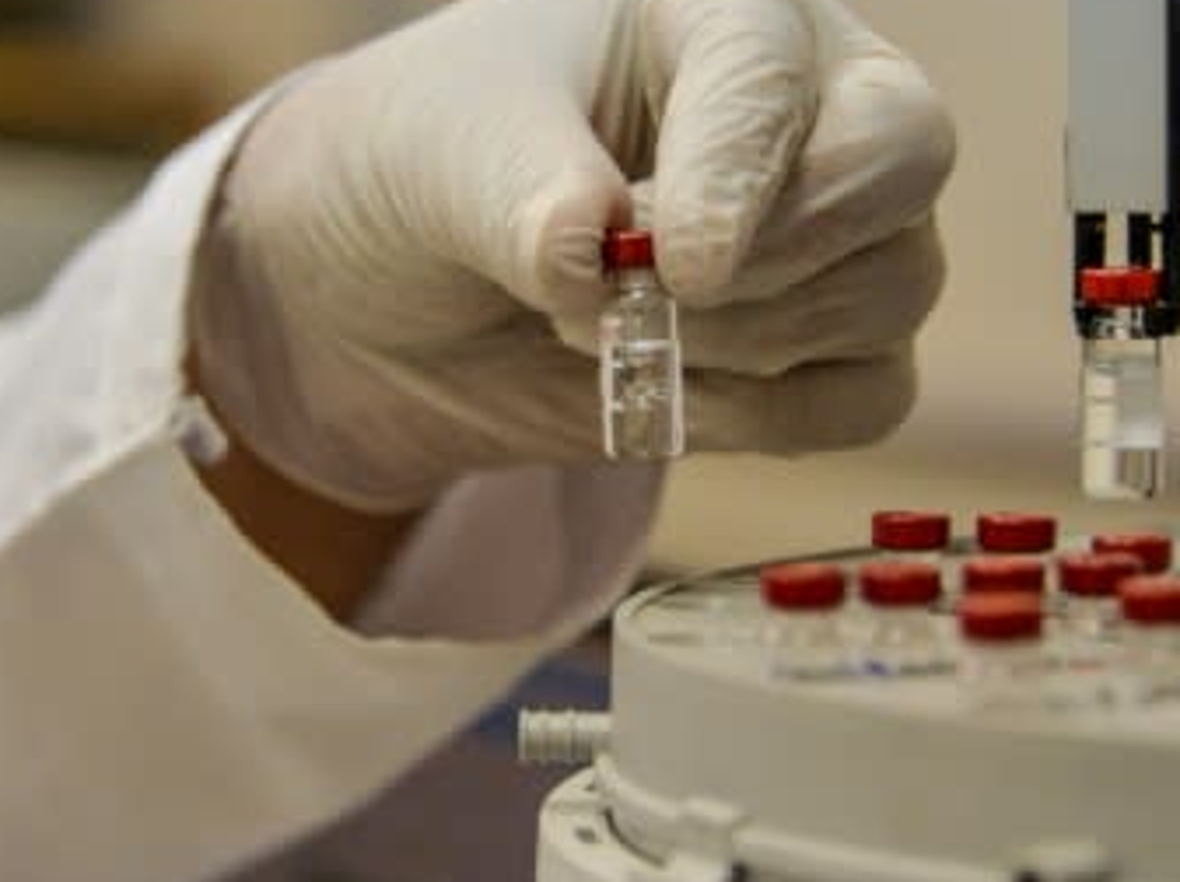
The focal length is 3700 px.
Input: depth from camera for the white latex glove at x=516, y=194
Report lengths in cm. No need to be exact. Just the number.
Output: 56
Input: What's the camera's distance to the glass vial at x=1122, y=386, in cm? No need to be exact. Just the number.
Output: 51
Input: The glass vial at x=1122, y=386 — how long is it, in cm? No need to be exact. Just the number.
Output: 3
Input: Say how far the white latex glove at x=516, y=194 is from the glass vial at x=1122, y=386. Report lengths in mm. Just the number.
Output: 101
